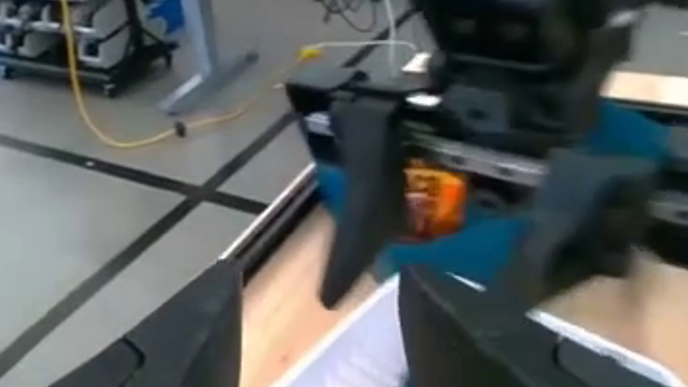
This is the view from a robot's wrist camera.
Prompt: Report the depth value at the spot at pixel column 355, row 382.
Options: 334 mm | 190 mm | 108 mm
Response: 334 mm

Prompt: Find which of the spot at pixel column 619, row 112 and the spot at pixel column 382, row 343 lies farther from the camera.
Options: the spot at pixel column 619, row 112 | the spot at pixel column 382, row 343
Response: the spot at pixel column 619, row 112

Prompt: How much is the distance from the spot at pixel column 560, row 8 to the spot at pixel column 4, row 165?
Options: 1697 mm | 2666 mm | 6579 mm | 4188 mm
Response: 2666 mm

Prompt: Does the spot at pixel column 378, row 232 or the spot at pixel column 560, row 8 sit farther from the camera?
Options: the spot at pixel column 560, row 8 | the spot at pixel column 378, row 232
Response: the spot at pixel column 378, row 232

Prompt: Is the spot at pixel column 443, row 240 or is the spot at pixel column 4, row 165 the farther one from the camera?
Options: the spot at pixel column 4, row 165 | the spot at pixel column 443, row 240
Response: the spot at pixel column 4, row 165

Prompt: The spot at pixel column 382, row 343 from the spot at pixel column 443, row 240, distance?
Options: 45 mm | 94 mm | 195 mm | 22 mm
Response: 94 mm

